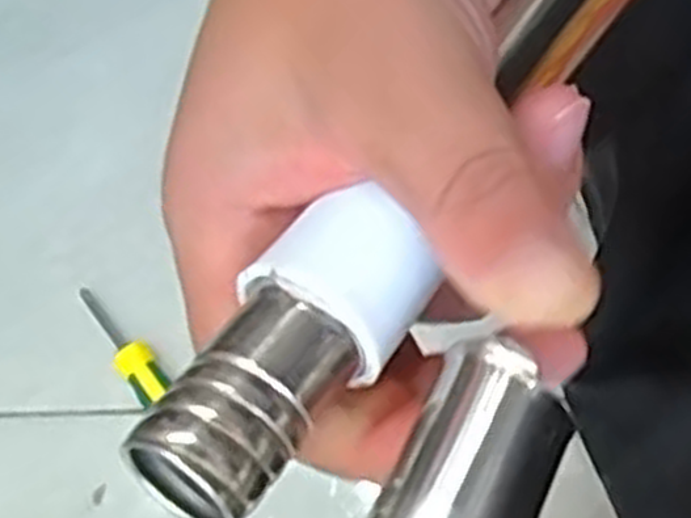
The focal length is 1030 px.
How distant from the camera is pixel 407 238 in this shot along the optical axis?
0.17 meters

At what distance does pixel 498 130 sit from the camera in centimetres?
15.3

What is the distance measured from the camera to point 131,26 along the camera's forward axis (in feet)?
2.88

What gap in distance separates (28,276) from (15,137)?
0.388 ft

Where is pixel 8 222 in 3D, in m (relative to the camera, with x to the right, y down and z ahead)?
(-0.234, -0.029, 0.775)

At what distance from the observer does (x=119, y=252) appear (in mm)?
759

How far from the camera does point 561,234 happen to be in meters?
0.15

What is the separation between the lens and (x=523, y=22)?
20.4 cm

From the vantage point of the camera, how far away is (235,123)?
17.2cm

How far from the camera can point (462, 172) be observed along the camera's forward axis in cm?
15.0

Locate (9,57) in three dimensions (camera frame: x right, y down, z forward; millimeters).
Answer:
(-264, -165, 863)

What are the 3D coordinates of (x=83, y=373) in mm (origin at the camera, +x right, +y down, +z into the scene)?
(-167, 72, 720)

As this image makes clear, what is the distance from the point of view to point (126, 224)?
769mm
